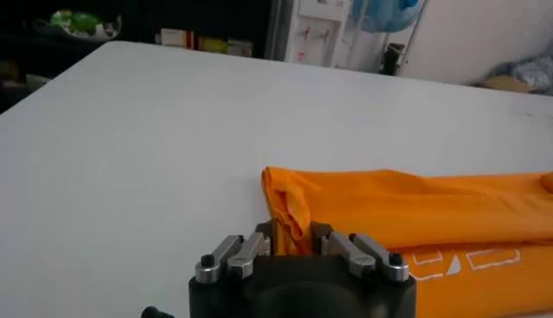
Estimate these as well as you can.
**Question:** Distance of the spot at (63, 15) from the lens? Reply in plain English.
**Answer:** Maybe 54 inches.

**Question:** Range to the spot at (83, 94)? Reply in plain English.
**Answer:** The depth is 14 inches.

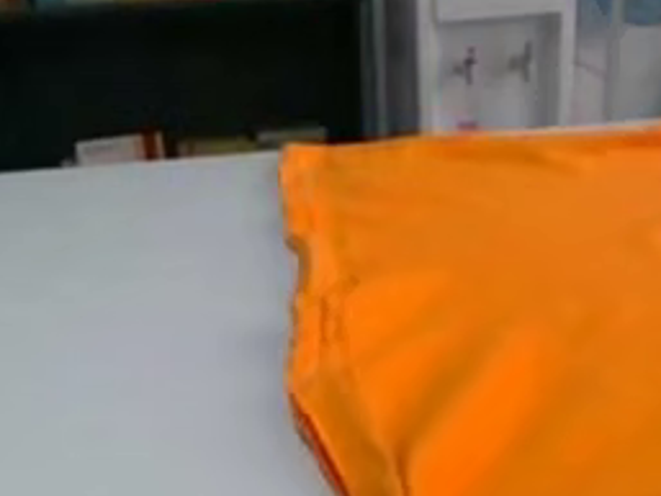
**Question:** Distance of the spot at (196, 343) from the lens? Reply in plain English.
**Answer:** Maybe 14 inches.

**Question:** Range to the spot at (237, 57)? Reply in plain English.
**Answer:** The depth is 72 inches.

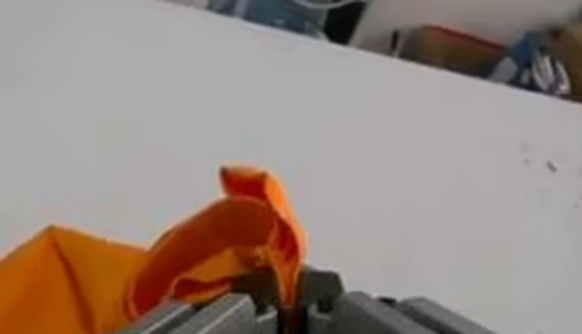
**Question:** Distance of the spot at (327, 28) from the lens? Reply in plain English.
**Answer:** Maybe 79 inches.

**Question:** Range to the spot at (440, 288)? Reply in plain English.
**Answer:** The depth is 18 inches.

